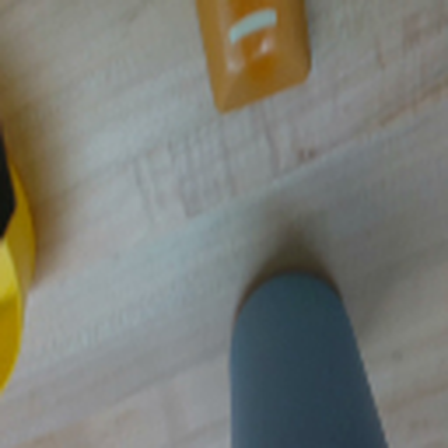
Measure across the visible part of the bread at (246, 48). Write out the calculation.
True size ≈ 4.4 cm
Endpoints: (209, 56), (305, 38)
Apparent size = √((305 - 209)² + (56 - 38)²) = 98 px
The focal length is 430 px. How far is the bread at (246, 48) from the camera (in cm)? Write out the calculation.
Distance = focal length · true size / apparent size = 430 · 4.4 / 98 = 19.3 cm
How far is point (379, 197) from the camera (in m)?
0.242
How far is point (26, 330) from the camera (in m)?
0.266
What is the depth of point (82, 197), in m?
0.241
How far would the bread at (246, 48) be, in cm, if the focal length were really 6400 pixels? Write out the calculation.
Distance = focal length · true size / apparent size = 6400 · 4.4 / 98 = 287.3 cm
